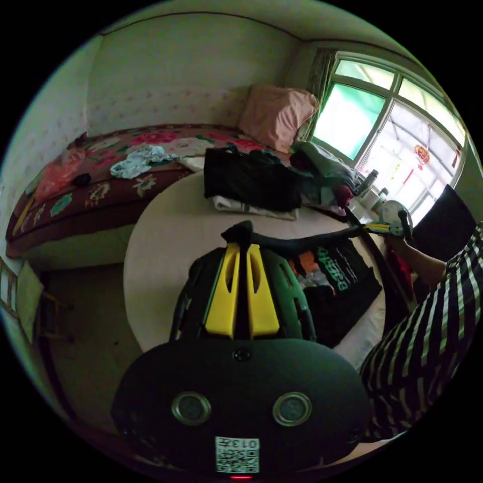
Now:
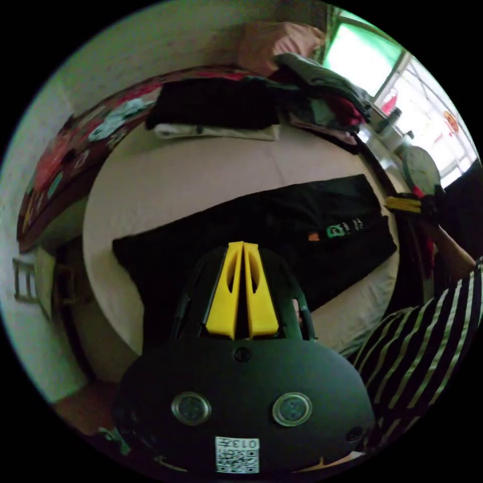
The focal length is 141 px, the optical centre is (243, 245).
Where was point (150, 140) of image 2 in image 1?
[196, 203]
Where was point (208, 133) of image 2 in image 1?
[252, 211]
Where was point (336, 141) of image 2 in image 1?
[332, 214]
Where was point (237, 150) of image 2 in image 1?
[274, 229]
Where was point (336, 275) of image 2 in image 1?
[348, 315]
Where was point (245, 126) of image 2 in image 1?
[277, 208]
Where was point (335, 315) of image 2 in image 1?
[352, 342]
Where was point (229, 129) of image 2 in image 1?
[266, 209]
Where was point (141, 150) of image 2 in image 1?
[189, 211]
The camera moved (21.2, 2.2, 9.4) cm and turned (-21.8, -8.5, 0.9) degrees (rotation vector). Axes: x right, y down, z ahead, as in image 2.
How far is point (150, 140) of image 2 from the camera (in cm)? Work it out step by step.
In image 1: (196, 203)
Lens distortion: too large to triangulate
Estimated depth ≈ 34.8 cm
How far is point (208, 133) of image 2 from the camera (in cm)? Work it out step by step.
In image 1: (252, 211)
Lens distortion: too large to triangulate
Estimated depth ≈ 34.9 cm
